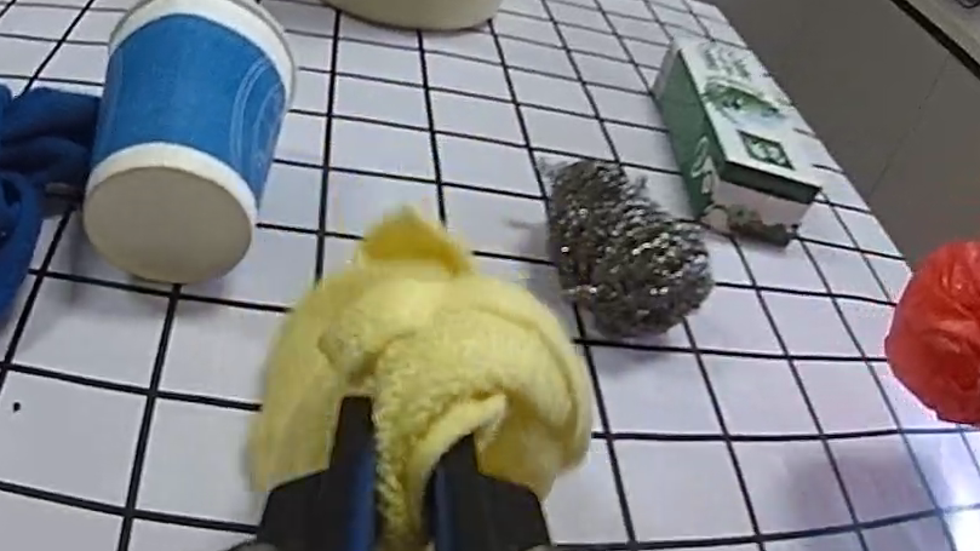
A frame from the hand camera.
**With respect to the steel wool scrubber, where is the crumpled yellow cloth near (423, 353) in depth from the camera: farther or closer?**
closer

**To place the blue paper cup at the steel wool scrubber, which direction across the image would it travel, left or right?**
right

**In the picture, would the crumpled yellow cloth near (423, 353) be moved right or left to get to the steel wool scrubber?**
right

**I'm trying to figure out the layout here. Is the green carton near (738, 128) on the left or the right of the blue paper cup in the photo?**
right

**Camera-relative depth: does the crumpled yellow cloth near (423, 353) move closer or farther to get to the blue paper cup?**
farther

